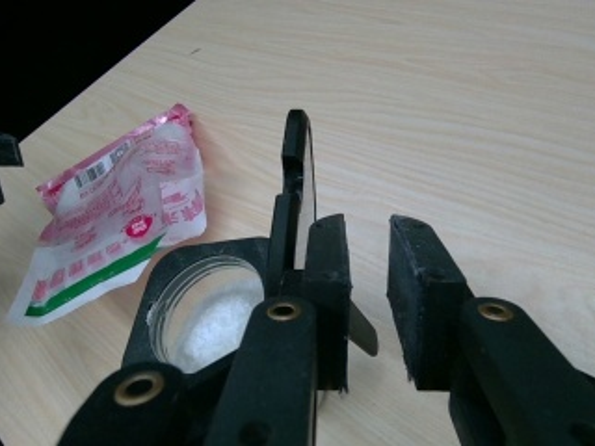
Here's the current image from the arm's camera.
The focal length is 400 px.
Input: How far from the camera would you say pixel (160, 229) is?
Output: about 10.5 inches
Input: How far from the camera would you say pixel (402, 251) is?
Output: about 3.5 inches
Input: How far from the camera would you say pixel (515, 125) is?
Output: about 11.5 inches
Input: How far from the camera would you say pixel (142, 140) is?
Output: about 14.3 inches
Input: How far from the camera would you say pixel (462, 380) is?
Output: about 2.7 inches
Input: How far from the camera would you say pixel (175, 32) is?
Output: about 22.0 inches
